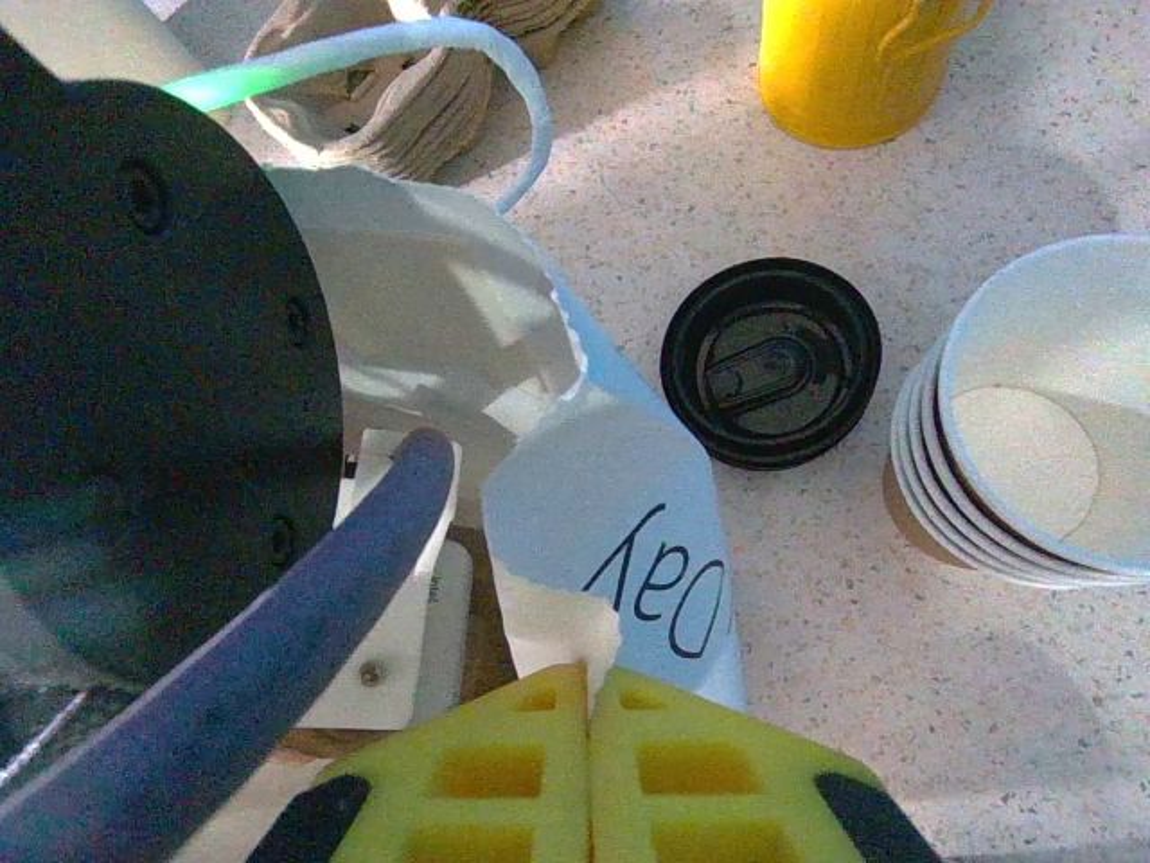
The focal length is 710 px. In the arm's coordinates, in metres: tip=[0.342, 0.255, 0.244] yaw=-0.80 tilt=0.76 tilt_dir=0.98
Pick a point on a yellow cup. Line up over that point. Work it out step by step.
Yellow cup: at (852, 71)
Spot straight below the gripper: (686, 659)
Error right in the image ~ 0.088 m
Error up in the image ~ 0.246 m
Image right, in the arm's axes = (cos(yaw), sin(yaw)) = (cos(-0.80), sin(-0.80)) = (0.697, -0.717)
Image up, in the arm's axes = (-sin(yaw), cos(yaw)) = (0.717, 0.697)
Move = error right * image right + error up * image up = 0.088 * (0.697, -0.717) + 0.246 * (0.717, 0.697) = (0.238, 0.108) m
Goal = tip + move = (0.342, 0.255) + (0.238, 0.108) = (0.580, 0.363) m
Distance to move = sqrt(0.238**2 + 0.108**2) = 0.261 m
Lined up before the move (within 0.02 m)? 0.261 >= 0.02, so no
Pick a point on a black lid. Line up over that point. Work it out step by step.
Black lid: at (773, 349)
Spot straight below the gripper: (686, 659)
Error right in the image ~ 0.046 m
Error up in the image ~ 0.131 m
Image right, in the arm's axes = (cos(yaw), sin(yaw)) = (cos(-0.80), sin(-0.80)) = (0.697, -0.717)
Image up, in the arm's axes = (-sin(yaw), cos(yaw)) = (0.717, 0.697)
Move = error right * image right + error up * image up = 0.046 * (0.697, -0.717) + 0.131 * (0.717, 0.697) = (0.126, 0.058) m
Goal = tip + move = (0.342, 0.255) + (0.126, 0.058) = (0.468, 0.313) m
Distance to move = sqrt(0.126**2 + 0.058**2) = 0.139 m
Lined up before the move (within 0.02 m)? 0.139 >= 0.02, so no
